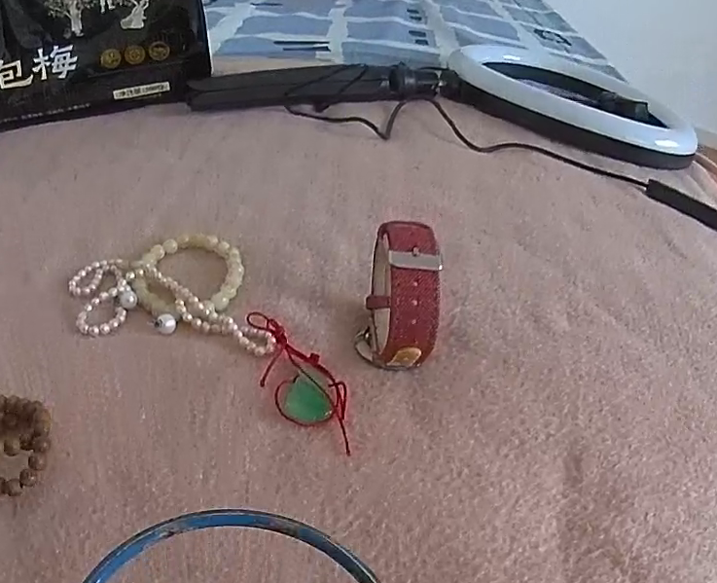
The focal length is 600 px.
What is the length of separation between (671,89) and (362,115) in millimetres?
1493

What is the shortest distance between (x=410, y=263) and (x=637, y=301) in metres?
0.159

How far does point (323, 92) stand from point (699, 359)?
33.5 centimetres

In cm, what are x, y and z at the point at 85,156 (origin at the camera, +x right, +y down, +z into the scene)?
(-18.6, -10.5, 39.1)

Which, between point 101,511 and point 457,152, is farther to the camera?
point 457,152

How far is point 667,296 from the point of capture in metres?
0.311

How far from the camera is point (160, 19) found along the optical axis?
0.434 m

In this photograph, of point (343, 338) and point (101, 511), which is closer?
point (101, 511)

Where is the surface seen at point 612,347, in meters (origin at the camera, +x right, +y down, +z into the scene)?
(0.123, 0.020, 0.270)

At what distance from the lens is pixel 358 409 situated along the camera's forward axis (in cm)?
22.4

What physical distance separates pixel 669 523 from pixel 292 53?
0.598 metres

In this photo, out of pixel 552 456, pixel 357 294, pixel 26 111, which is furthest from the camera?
pixel 26 111

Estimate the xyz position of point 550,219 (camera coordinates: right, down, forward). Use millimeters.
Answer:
(119, -49, 360)

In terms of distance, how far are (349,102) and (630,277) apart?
26.6cm

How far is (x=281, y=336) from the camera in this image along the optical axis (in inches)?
9.74

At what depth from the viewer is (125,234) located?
31.0cm

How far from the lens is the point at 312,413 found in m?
0.217

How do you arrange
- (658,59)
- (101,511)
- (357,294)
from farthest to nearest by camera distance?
(658,59) > (357,294) > (101,511)

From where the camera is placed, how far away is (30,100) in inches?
17.22

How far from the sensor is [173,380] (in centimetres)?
22.5

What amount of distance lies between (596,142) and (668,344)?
229 mm

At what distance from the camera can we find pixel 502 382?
0.799ft
